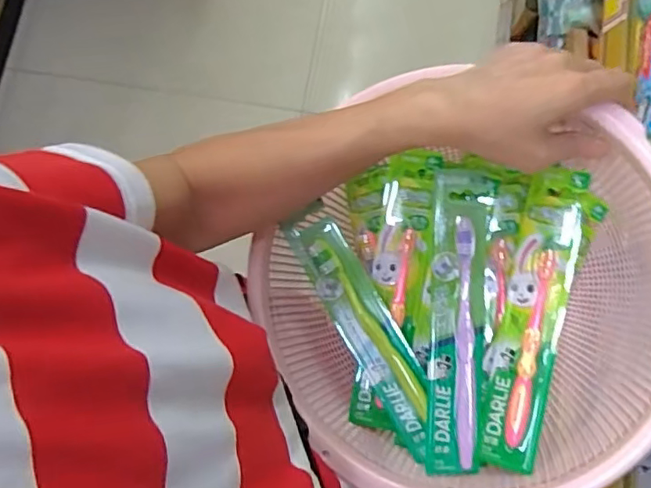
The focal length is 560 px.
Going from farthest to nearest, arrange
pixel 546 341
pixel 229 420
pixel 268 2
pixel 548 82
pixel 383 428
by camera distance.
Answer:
1. pixel 268 2
2. pixel 383 428
3. pixel 546 341
4. pixel 548 82
5. pixel 229 420

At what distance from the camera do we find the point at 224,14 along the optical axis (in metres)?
1.830

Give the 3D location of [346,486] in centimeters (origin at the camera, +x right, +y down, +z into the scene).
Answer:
(1.6, 18.1, 42.2)

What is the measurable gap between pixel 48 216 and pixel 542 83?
0.294 meters

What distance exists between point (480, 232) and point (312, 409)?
0.190 metres

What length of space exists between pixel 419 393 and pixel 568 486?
12.0cm

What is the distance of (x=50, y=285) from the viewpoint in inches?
9.94

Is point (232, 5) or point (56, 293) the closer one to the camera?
point (56, 293)

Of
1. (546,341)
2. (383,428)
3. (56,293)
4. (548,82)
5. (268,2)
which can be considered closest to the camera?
(56,293)

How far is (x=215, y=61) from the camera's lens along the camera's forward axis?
1922 mm

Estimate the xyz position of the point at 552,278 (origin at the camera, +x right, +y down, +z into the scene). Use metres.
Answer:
(0.168, 0.025, 0.419)

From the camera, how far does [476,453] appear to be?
16.58 inches

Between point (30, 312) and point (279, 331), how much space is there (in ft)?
0.835

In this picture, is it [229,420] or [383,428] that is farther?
[383,428]

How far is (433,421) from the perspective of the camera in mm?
425

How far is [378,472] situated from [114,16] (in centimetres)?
180.3

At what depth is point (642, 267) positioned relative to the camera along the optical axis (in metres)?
0.565

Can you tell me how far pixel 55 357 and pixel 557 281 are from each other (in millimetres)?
339

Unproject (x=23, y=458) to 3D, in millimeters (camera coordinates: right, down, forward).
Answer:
(-105, 75, 196)

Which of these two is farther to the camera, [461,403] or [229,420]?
[461,403]

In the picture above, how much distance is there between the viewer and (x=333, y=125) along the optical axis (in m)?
0.378

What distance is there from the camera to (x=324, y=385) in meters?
0.472

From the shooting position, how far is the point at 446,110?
1.145 feet
